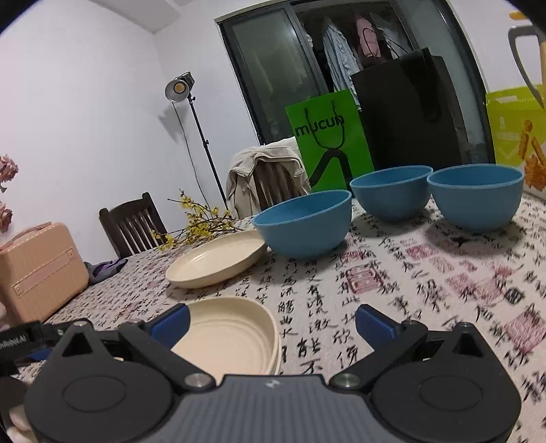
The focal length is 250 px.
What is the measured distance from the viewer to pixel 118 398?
0.04 m

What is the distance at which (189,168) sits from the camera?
6.330 feet

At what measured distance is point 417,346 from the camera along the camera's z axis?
7.1 centimetres

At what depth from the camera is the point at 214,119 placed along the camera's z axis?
181.3cm

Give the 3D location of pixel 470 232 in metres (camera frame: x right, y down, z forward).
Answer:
(0.263, -0.018, 0.264)

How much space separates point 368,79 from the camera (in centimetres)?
52.7

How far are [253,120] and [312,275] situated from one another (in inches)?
76.83

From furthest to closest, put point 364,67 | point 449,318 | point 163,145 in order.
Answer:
point 364,67, point 163,145, point 449,318

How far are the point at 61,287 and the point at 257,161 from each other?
1119 millimetres

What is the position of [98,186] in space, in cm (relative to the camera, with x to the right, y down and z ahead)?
(-84.1, -28.3, 98.0)

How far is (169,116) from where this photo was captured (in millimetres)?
1754

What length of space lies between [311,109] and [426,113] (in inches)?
11.21

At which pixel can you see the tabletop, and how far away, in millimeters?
(392, 300), 217 millimeters

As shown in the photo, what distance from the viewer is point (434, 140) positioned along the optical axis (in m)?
0.47

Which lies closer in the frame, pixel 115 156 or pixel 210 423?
pixel 210 423

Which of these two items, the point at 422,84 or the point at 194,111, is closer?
the point at 422,84

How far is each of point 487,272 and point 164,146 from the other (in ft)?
6.34

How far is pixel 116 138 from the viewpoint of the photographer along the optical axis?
1.14 m
